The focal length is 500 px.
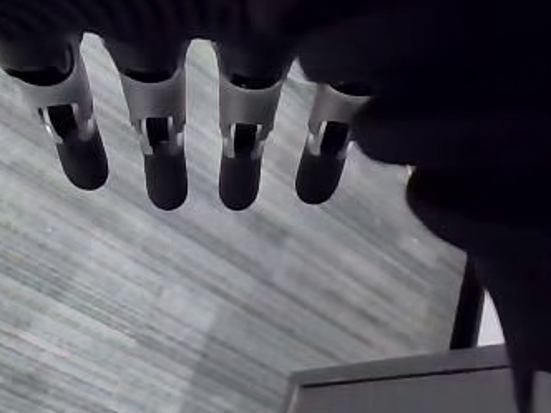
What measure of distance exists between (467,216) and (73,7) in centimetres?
6.8

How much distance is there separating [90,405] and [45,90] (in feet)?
1.804

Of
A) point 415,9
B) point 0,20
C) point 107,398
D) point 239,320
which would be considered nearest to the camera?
point 415,9

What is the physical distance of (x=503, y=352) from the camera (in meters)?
0.306

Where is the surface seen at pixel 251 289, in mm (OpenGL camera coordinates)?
(-36, -123, -727)

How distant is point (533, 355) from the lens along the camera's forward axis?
7.2 cm

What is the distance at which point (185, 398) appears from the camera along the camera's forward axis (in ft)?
2.078

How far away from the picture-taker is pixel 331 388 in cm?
41.3

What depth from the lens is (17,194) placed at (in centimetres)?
60.4

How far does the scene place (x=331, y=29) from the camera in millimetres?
67

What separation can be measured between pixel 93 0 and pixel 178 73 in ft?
0.159

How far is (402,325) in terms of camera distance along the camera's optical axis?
85.4cm

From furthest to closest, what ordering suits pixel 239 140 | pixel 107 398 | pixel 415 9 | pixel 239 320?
pixel 239 320 → pixel 107 398 → pixel 239 140 → pixel 415 9

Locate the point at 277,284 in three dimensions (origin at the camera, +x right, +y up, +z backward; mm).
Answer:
(3, -119, -752)

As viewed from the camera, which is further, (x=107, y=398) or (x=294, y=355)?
(x=294, y=355)

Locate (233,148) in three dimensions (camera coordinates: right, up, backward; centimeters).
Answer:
(-1.4, 1.8, -16.3)

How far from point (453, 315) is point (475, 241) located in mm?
925

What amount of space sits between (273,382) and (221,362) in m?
0.087

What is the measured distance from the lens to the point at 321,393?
1.370 feet

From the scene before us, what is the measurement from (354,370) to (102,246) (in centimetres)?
38.4

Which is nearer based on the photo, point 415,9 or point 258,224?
point 415,9

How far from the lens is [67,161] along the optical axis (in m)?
0.156
